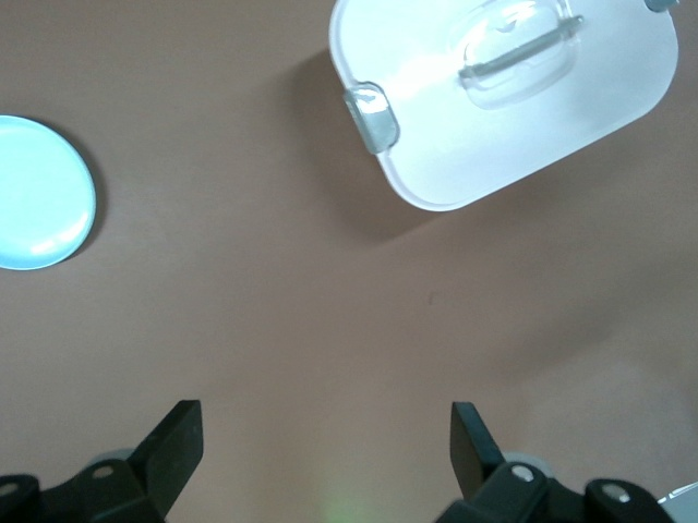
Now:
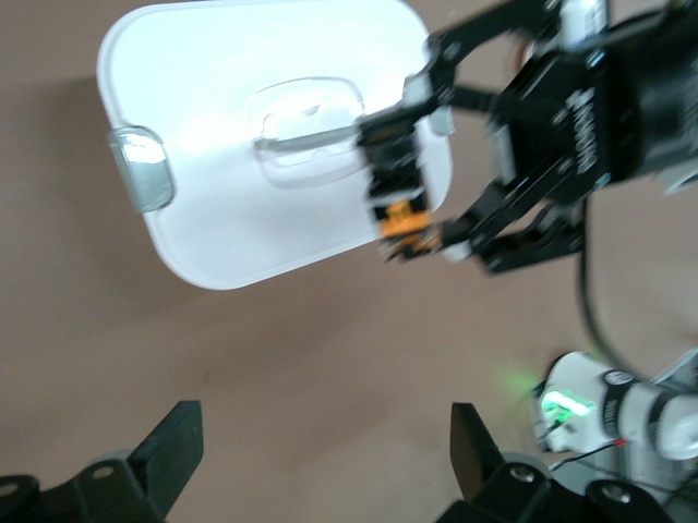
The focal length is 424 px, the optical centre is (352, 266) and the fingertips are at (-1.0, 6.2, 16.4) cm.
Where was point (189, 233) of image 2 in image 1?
[414, 164]
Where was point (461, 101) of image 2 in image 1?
out of view
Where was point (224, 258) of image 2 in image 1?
[446, 182]
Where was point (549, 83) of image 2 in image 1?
out of view
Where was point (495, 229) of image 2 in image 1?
out of view
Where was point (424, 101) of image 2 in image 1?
out of view
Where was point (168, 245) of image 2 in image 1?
[398, 178]
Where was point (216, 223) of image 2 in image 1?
[435, 152]
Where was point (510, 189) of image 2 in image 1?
out of view
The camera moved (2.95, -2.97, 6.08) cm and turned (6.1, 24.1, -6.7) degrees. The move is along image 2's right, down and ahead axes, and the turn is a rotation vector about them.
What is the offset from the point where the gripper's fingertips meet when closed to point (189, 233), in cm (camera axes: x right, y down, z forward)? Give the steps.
In image 1: (414, 164)
Lens distortion: small
With the camera's turn undone = (414, 164) rotated by (-6.1, -24.1, 6.7) degrees = (242, 207)
Parallax in x = 242 − 189 = 53 px
Pixels from centre = 242 − 352 = -110 px
Depth = (focal length × move right − pixels from centre × move ahead) ÷ parallax = (424 × 2.95 − (-110) × 6.08) ÷ 53 = (1250.8 − (-668.8)) ÷ 53 = 1919.6 ÷ 53 = 36.2 cm
Right of the camera = (x − centre x) × depth ÷ focal length = (189 − 352) × 36.2 ÷ 424 = -13.9 cm
Down from the camera = (y − centre y) × depth ÷ focal length = (233 − 266) × 36.2 ÷ 424 = -2.8 cm
Offset = (right, down, depth) − fingertips = (-13.9, -2.8, 36.2) − (-1.0, 6.2, 16.4) = (-12.9, -9.0, 19.8) cm
Between the fingers? no
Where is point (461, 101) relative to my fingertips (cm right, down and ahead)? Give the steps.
In image 1: out of view, so can't triangulate
Depth by eye ≈ 19.3 cm
Right of the camera = (x − centre x) × depth ÷ focal length = (461 − 352) × 19.3 ÷ 424 = 5.0 cm
Down from the camera = (y − centre y) × depth ÷ focal length = (101 − 266) × 19.3 ÷ 424 = -7.5 cm
Offset = (right, down, depth) − fingertips = (5.0, -7.5, 19.3) − (-1.0, 6.2, 16.4) = (6.0, -13.7, 2.9) cm
Between the fingers? no
